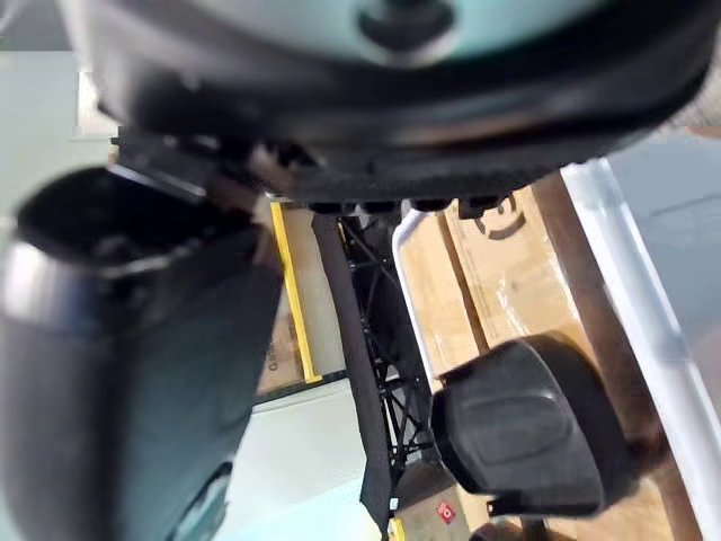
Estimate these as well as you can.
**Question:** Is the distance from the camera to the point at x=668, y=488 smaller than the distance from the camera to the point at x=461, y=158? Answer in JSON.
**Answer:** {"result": false}

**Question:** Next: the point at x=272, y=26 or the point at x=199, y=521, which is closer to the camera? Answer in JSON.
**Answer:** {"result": "point at x=272, y=26"}

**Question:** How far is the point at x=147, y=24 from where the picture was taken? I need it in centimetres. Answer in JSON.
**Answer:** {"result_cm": 4}

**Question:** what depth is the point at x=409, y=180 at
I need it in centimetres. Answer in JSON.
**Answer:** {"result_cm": 7}

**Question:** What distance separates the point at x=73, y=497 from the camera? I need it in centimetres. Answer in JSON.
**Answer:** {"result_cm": 5}

